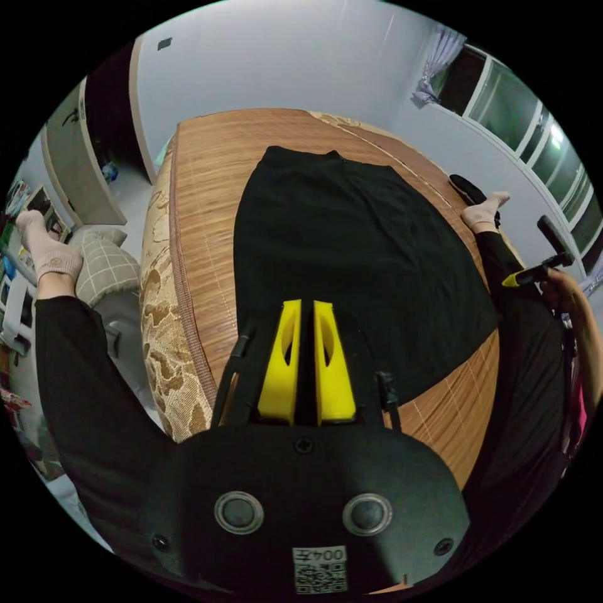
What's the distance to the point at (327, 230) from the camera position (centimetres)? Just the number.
37.1
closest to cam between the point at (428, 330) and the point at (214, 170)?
point at (428, 330)
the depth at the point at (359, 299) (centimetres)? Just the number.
31.5
